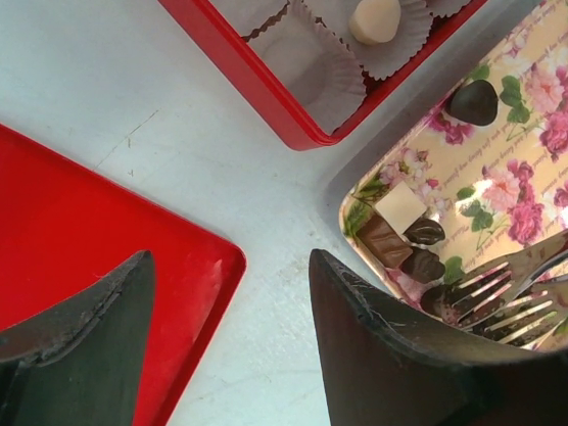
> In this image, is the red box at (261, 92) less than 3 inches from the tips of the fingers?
nope
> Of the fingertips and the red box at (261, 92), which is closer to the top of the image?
The red box at (261, 92) is nearer the top of the image than the fingertips.
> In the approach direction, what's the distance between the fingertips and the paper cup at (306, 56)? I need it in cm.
18.5 centimeters or so.
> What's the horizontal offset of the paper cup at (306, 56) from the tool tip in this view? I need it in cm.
5.1 centimeters right, approximately.
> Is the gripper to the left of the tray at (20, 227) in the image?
nope
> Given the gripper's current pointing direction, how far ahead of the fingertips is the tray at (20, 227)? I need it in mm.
86 millimeters ahead.
